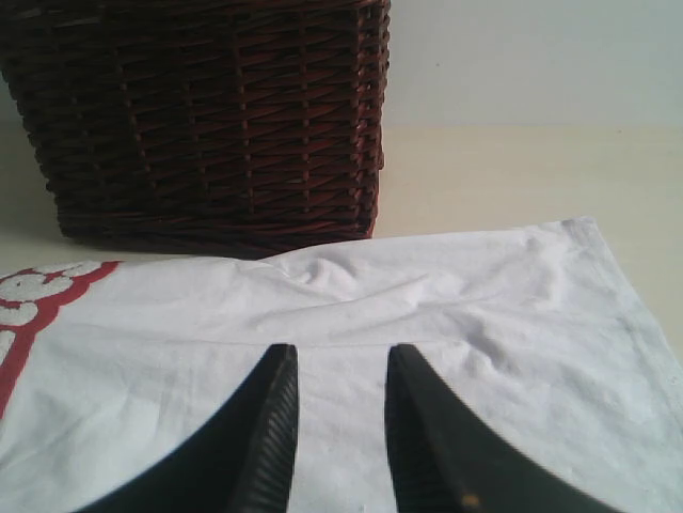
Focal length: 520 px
### Tell me the distance between the camera and the point at (321, 247).
A. 43.0 cm
B. 82.2 cm
A. 43.0 cm

### Tell me the distance between the camera and the point at (146, 221).
A. 30.6 cm
B. 44.6 cm
B. 44.6 cm

### Tell me the distance between the camera and the point at (56, 230).
A. 48.4 cm
B. 81.9 cm
A. 48.4 cm

### Tell me the distance between the camera and the point at (27, 430).
A. 30.3 cm
B. 68.3 cm
C. 20.2 cm
D. 45.5 cm
A. 30.3 cm

### Tell me the distance between the camera and the point at (657, 375).
A. 60.2 cm
B. 19.5 cm
C. 34.2 cm
D. 11.1 cm
C. 34.2 cm

### Tell me the distance between the camera and the point at (115, 437).
A. 29.9 cm
B. 117.8 cm
C. 59.4 cm
A. 29.9 cm

### The point at (335, 26) — depth?
A. 34.1 cm
B. 70.7 cm
A. 34.1 cm

